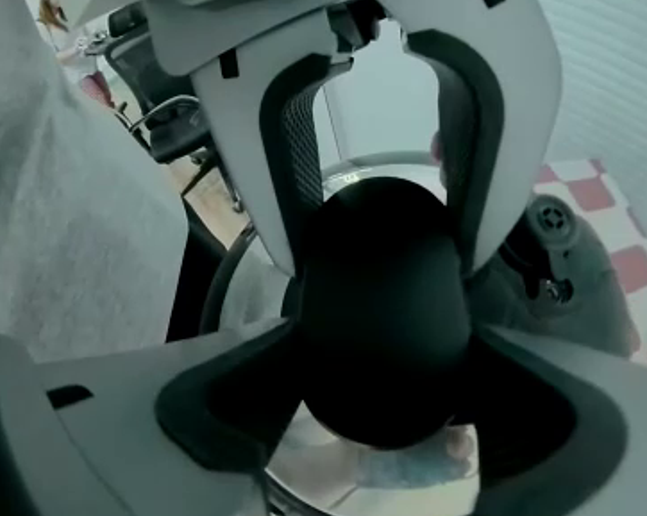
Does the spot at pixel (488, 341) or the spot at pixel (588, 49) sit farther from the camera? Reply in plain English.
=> I'd go with the spot at pixel (588, 49).
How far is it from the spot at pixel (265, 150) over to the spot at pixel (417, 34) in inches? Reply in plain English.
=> roughly 2.2 inches
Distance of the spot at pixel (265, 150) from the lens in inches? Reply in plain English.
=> Approximately 3.2 inches.
